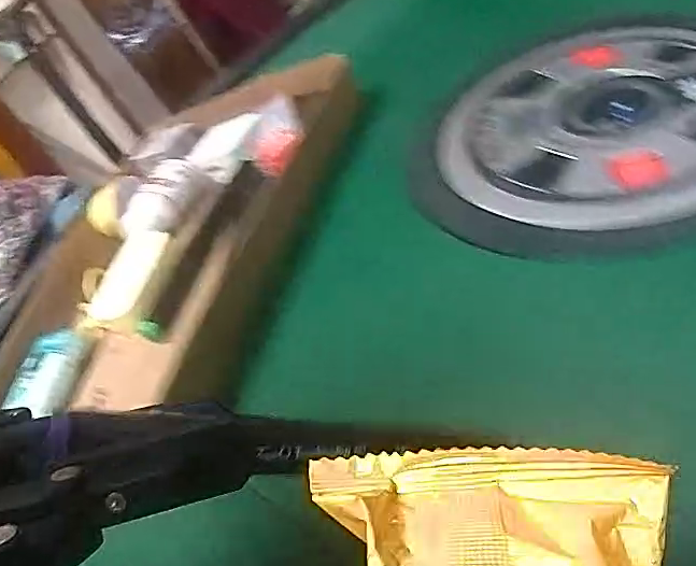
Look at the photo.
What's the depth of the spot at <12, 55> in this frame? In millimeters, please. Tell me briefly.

1759 millimetres from the camera.

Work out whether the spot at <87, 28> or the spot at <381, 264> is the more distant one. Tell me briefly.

The spot at <87, 28> is the farther one.

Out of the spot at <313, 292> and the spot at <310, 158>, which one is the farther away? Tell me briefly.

It's the spot at <310, 158>.

